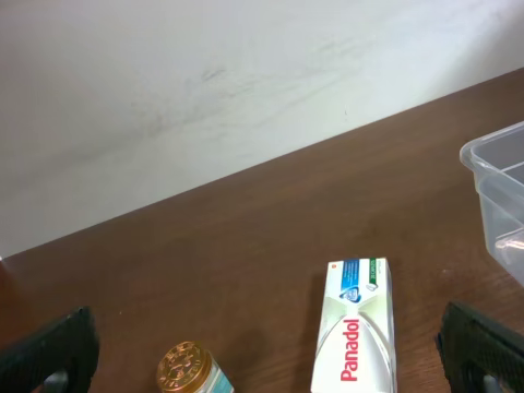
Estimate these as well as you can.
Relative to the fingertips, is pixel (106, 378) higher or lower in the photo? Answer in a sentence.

Pixel (106, 378) is lower in the photo.

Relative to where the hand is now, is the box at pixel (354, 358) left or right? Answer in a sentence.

The lateral correction needed for the box at pixel (354, 358) is to the right.

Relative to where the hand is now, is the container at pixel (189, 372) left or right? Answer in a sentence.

The lateral correction needed for the container at pixel (189, 372) is to the left.

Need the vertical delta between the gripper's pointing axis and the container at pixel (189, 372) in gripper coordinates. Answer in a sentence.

In the end effector frame, the vertical misalignment between the approach axis and the container at pixel (189, 372) is 5.1 inches down.

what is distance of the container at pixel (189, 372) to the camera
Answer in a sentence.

Measured from the camera, the container at pixel (189, 372) is 9.0 inches away.

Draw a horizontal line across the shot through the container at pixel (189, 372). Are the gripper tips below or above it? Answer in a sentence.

In the shot, the gripper tips are above the container at pixel (189, 372).

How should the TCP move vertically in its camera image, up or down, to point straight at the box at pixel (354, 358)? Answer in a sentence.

To point straight at the box at pixel (354, 358), the robot's hand shifts in its camera picture down.

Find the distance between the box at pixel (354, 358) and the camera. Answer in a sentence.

The box at pixel (354, 358) appears at a camera distance of 9.2 inches.

